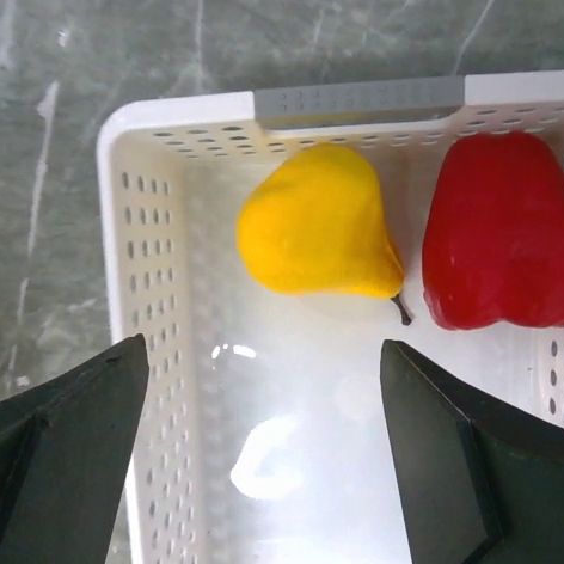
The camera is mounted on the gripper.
Prompt: Vector, fingertips to the red pepper, camera axes x right, y down, z forward, centimetres.
Response: [9.6, -3.5, 6.3]

